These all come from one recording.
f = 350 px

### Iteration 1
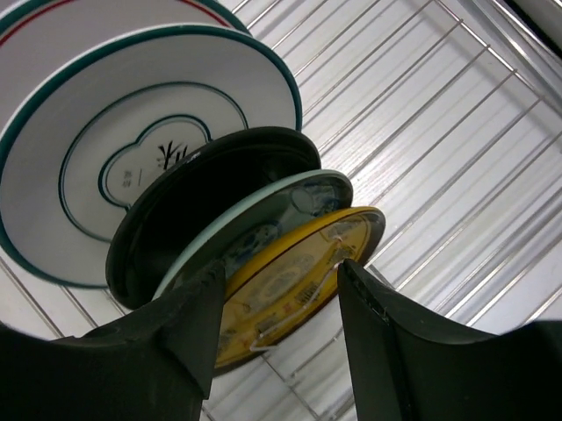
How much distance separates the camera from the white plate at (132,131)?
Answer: 172mm
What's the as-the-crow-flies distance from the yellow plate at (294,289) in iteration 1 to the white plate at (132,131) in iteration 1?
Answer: 129mm

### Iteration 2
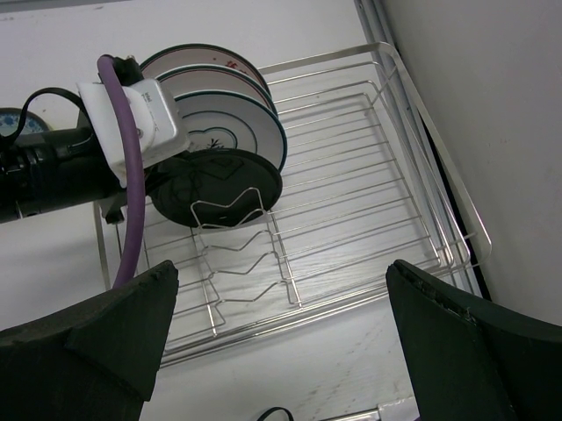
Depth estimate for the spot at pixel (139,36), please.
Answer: 568mm

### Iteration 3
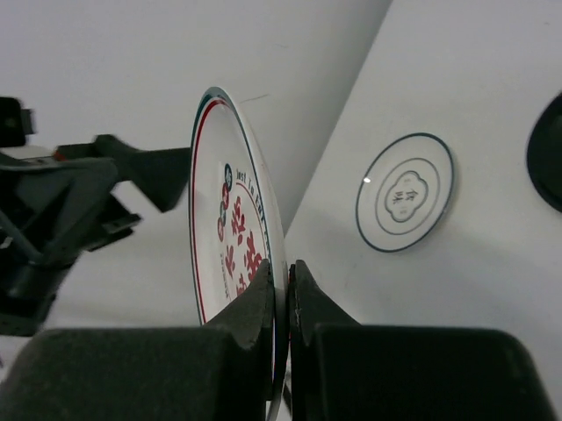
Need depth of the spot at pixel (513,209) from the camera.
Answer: 360mm
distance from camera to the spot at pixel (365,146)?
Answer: 626mm
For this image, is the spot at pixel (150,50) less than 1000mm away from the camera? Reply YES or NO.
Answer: YES
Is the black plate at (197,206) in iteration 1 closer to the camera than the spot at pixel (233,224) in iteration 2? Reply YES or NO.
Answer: YES
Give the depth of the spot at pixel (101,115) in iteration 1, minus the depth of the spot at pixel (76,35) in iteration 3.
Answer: -472mm
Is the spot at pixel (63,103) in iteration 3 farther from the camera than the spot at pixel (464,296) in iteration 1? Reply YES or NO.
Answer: YES
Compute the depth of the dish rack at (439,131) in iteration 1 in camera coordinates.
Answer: 292mm
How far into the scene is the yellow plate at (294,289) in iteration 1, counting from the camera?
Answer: 216mm
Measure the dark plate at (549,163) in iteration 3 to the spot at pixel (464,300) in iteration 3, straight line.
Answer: 161mm
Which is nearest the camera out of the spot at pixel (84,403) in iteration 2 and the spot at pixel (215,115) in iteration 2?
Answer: The spot at pixel (84,403) in iteration 2
